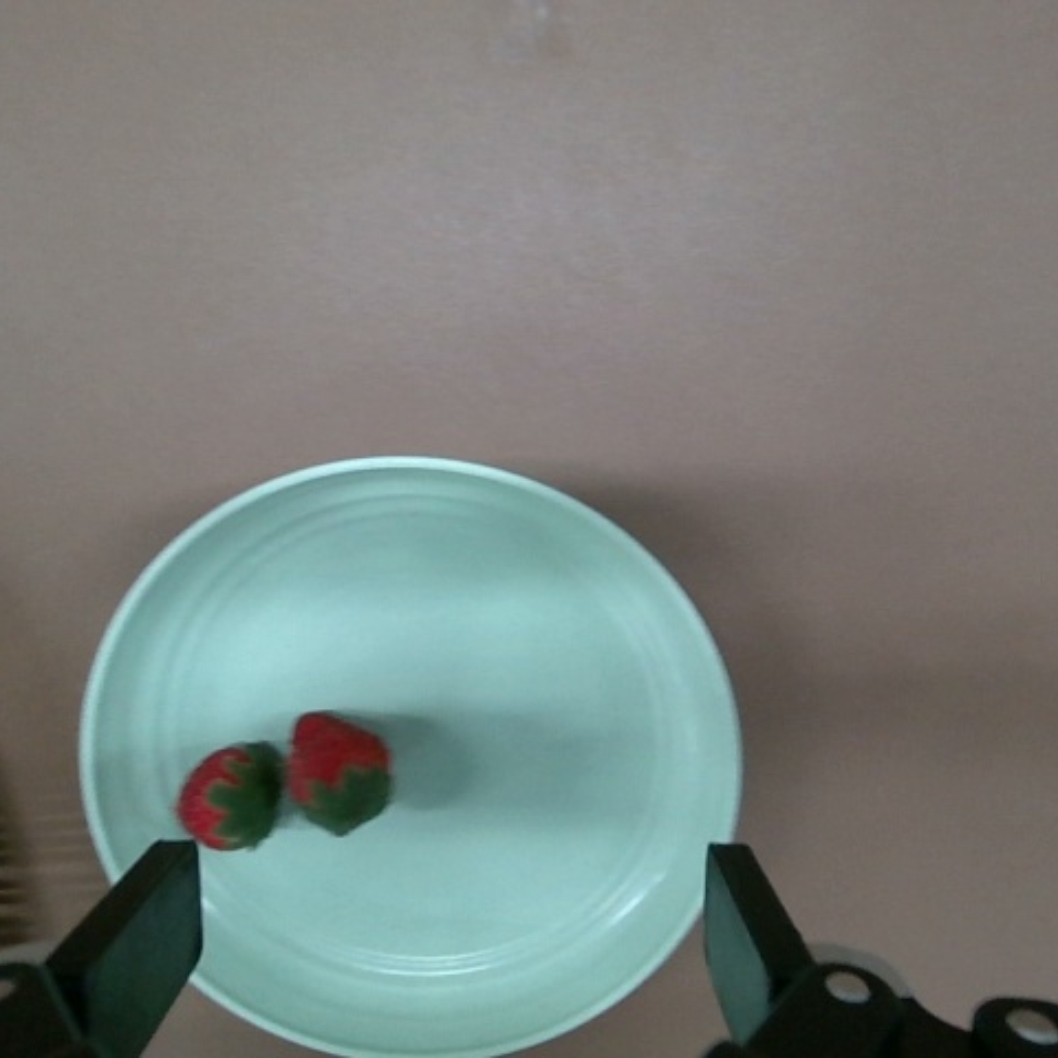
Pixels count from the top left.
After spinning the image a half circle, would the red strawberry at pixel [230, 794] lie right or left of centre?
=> right
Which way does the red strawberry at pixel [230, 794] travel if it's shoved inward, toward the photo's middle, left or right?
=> right
